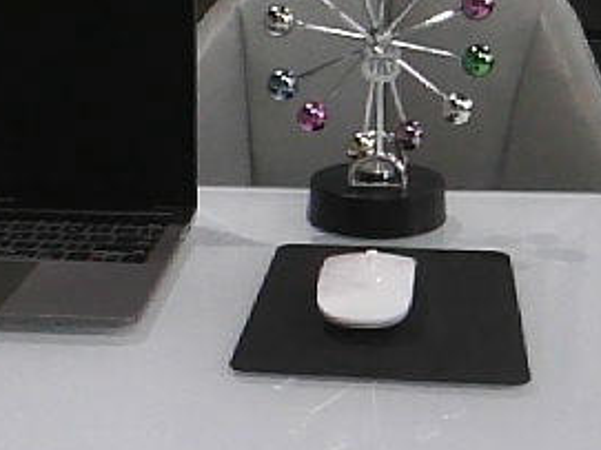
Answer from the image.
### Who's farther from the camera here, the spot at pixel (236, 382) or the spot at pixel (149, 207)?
the spot at pixel (149, 207)

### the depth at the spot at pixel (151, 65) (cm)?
82.6cm

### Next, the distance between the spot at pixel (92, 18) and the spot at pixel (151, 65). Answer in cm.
5.5cm

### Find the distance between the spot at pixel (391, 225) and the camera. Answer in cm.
80.9cm

